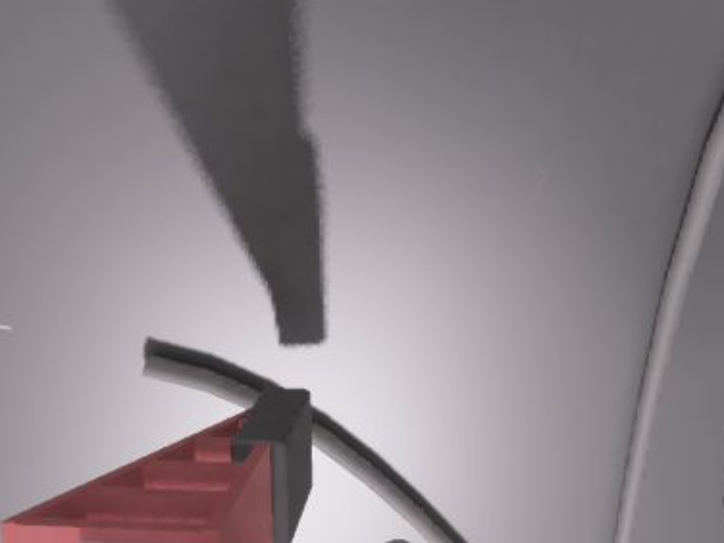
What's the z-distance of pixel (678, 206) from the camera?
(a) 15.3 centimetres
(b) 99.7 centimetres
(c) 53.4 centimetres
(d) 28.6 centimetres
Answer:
a
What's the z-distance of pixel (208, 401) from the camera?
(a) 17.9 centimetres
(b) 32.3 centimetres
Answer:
a
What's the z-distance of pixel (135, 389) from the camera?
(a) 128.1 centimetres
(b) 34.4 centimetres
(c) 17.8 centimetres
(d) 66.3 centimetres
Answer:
c
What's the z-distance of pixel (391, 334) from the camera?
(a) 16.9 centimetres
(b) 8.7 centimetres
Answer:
a
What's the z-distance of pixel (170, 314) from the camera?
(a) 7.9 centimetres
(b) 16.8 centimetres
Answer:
b
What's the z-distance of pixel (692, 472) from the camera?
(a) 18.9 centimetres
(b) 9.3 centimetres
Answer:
a
